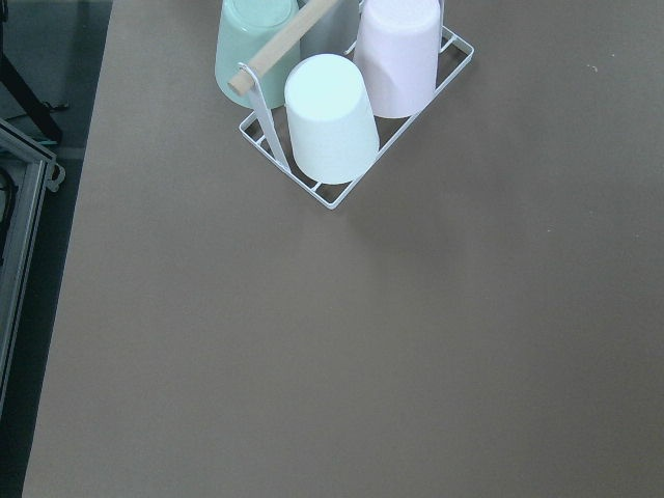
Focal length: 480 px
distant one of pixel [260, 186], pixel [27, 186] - pixel [27, 186]
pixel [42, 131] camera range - 55 inches
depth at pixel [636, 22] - 20 inches
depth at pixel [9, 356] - 49 inches
